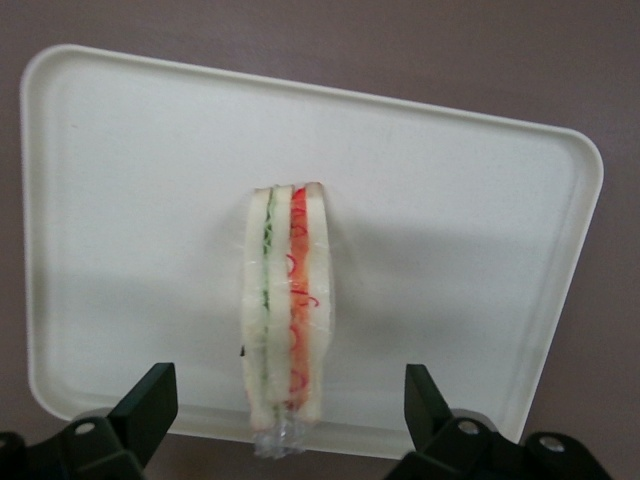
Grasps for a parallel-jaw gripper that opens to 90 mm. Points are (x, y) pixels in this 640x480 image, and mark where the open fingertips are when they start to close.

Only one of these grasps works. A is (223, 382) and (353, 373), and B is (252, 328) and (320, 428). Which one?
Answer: A

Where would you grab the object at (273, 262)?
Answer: [[226, 326], [350, 318]]

